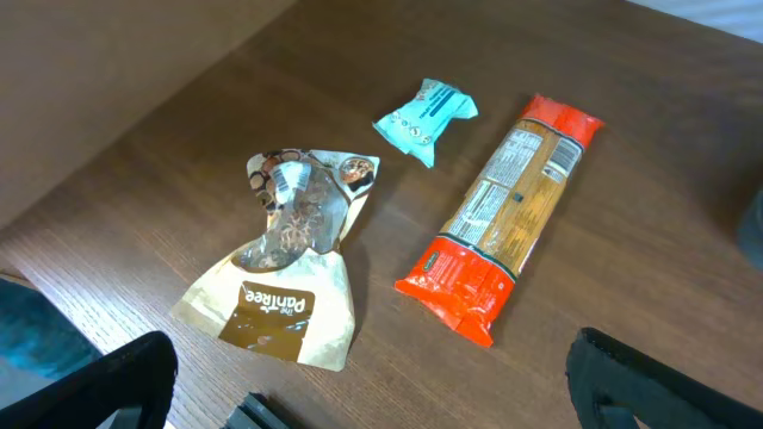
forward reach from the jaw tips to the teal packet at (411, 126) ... 35.3 cm
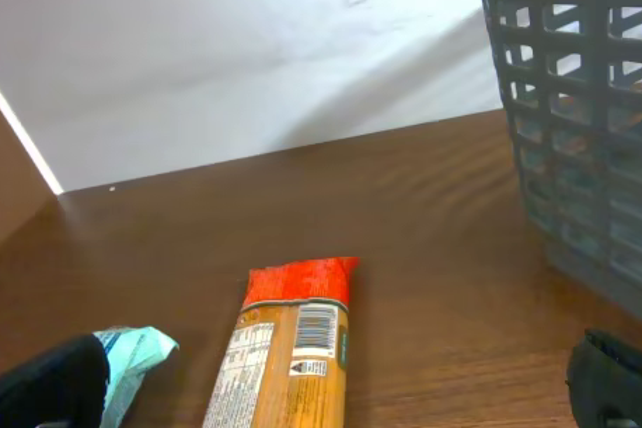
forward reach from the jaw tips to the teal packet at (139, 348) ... 16.6 cm
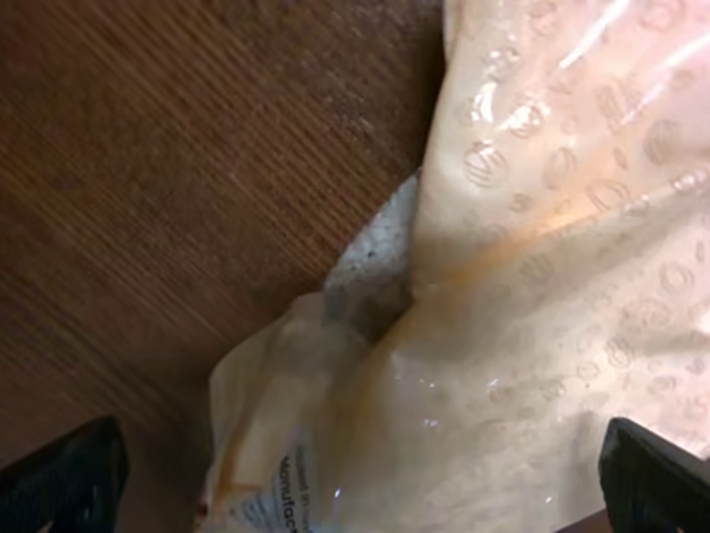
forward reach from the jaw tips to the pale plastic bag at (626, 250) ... 1.7 cm
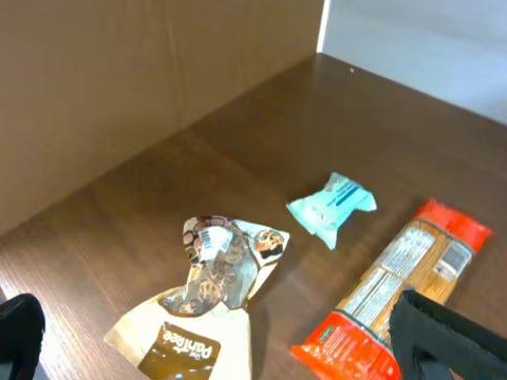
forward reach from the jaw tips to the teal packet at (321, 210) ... 32.3 cm
